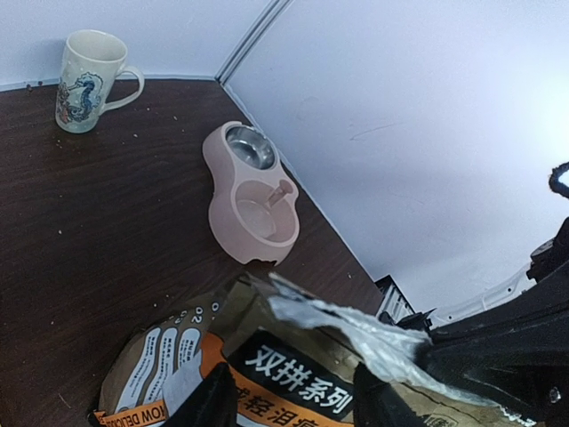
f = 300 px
1. The gripper needs to line up with the mug at pixel x=80, y=80; what side-to-side move does that take?
left: 28.2 centimeters
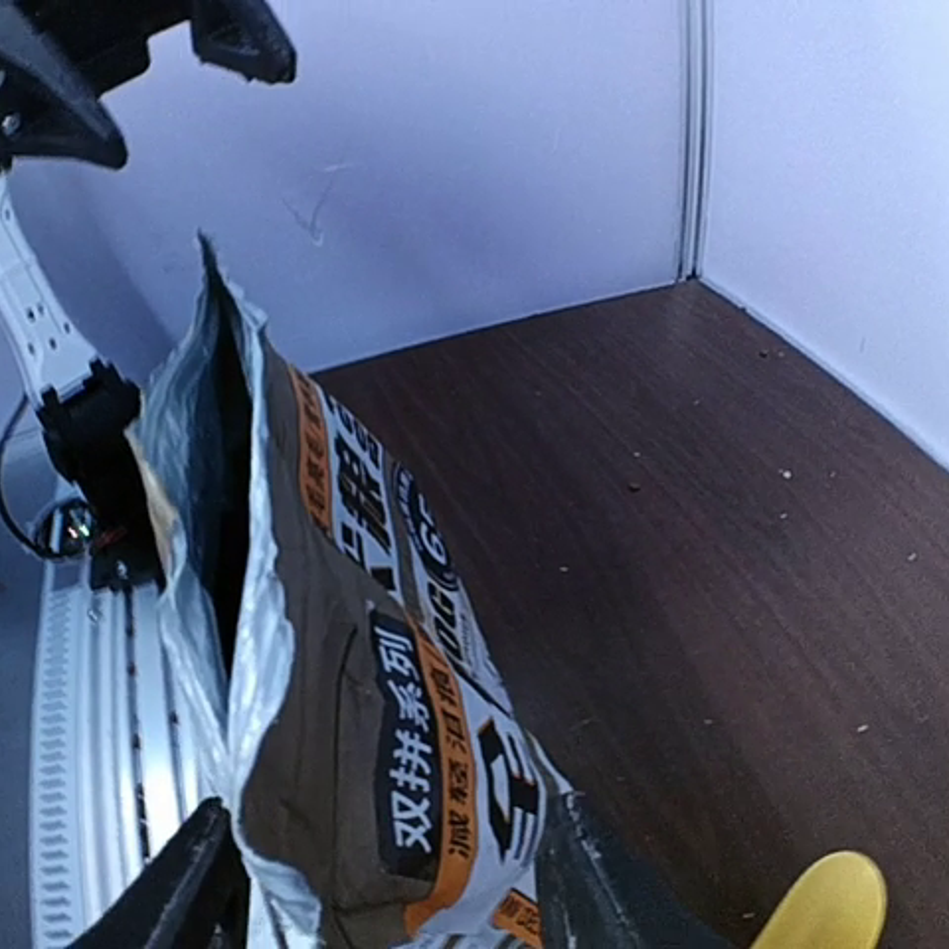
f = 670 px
2. The gripper needs to line up with the yellow scoop at pixel x=835, y=904; what side-to-side move does that take?
right: 22.5 centimeters
